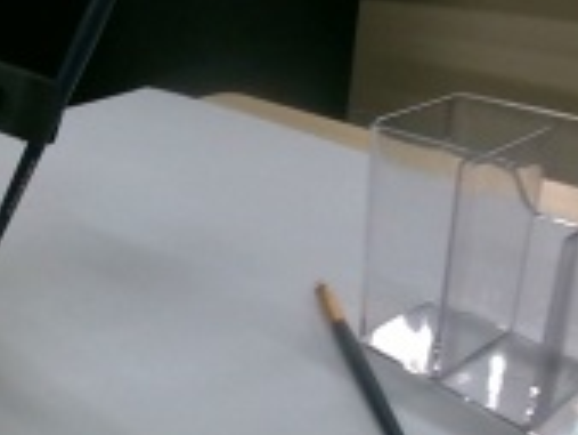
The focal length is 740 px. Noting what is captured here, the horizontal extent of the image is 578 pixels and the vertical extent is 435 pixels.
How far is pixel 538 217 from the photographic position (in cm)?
25.0

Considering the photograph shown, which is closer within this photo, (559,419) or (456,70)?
(559,419)

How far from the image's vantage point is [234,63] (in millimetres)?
1260

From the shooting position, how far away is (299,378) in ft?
1.019

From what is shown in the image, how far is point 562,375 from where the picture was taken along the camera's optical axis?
0.262 m

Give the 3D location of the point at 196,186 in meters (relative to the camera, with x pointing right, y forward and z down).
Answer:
(-0.063, 0.503, -0.020)

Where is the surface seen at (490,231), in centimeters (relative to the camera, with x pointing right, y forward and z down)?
(6.9, 26.5, 0.5)

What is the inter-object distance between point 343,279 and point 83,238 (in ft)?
0.507

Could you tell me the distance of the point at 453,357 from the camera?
11.62 inches

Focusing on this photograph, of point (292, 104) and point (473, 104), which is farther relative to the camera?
point (292, 104)

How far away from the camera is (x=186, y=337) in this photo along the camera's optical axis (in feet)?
1.102

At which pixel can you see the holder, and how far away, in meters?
[552, 272], 0.253 meters

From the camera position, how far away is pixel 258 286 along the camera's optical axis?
1.252 feet

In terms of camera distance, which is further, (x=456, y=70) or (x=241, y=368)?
(x=456, y=70)

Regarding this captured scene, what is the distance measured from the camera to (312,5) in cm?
138.9

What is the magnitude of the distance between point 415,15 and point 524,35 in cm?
26.5

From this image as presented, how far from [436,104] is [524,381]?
0.387 ft

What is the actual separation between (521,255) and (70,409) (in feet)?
0.591
